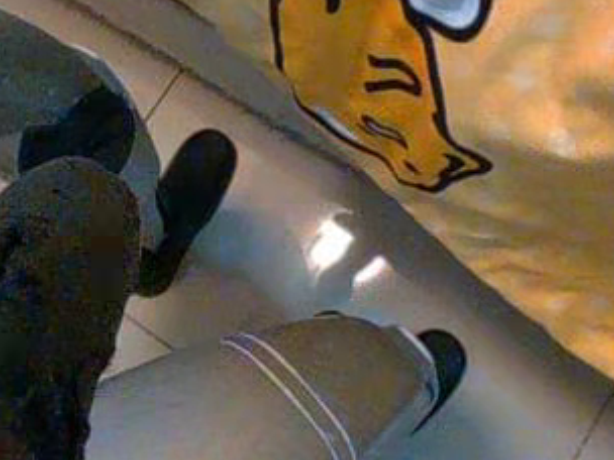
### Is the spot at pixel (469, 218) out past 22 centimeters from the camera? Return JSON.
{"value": true}

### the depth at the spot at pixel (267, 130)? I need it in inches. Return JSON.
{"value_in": 32.7}

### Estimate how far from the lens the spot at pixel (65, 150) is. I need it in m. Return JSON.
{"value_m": 0.506}

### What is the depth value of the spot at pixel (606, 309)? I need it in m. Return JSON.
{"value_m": 0.451}

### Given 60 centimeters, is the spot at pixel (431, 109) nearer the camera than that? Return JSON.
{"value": true}

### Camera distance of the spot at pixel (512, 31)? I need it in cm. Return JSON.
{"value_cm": 29.8}

